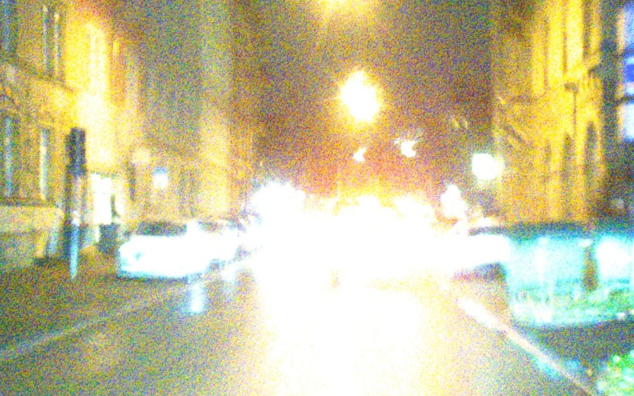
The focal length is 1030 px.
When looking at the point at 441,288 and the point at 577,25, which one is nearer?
the point at 441,288

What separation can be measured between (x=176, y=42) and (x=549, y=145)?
69.9 feet

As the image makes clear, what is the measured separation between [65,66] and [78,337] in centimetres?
1908

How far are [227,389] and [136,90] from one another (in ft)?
105

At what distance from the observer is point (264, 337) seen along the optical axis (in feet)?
44.3

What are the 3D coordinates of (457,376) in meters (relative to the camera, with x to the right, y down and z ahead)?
(1.38, 1.68, 10.09)

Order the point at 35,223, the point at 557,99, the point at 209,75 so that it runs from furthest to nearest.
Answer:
the point at 209,75 → the point at 557,99 → the point at 35,223

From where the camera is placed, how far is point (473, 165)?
48.4 m

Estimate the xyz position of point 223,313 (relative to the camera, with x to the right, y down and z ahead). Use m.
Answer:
(-1.55, 1.82, 17.28)

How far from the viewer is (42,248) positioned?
28.7 metres

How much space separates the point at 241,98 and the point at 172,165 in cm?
3222

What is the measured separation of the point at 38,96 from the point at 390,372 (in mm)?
20725

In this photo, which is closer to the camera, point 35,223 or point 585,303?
point 585,303

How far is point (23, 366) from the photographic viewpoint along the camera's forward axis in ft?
37.0

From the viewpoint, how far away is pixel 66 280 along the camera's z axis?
78.7 ft

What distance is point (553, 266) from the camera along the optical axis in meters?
17.7

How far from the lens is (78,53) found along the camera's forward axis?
32728 millimetres

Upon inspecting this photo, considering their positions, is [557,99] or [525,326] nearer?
[525,326]

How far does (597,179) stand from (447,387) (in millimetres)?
19942

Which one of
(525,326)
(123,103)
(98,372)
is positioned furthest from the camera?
(123,103)

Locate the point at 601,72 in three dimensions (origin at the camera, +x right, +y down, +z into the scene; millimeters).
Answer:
(7160, -3011, 25515)

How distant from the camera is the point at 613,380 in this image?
8880mm

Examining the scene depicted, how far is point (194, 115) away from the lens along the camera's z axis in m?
54.3
